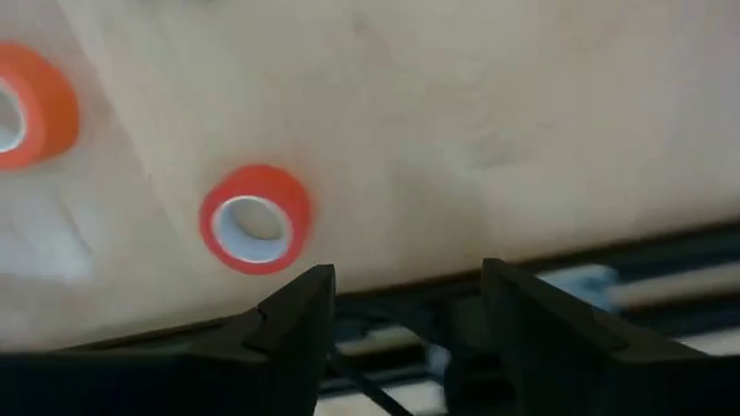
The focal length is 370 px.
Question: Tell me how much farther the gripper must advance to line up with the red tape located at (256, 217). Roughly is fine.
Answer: about 11 cm

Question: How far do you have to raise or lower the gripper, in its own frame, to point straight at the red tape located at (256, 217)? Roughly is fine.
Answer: down 3 cm

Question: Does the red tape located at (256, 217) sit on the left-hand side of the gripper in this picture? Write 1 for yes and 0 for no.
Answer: 1

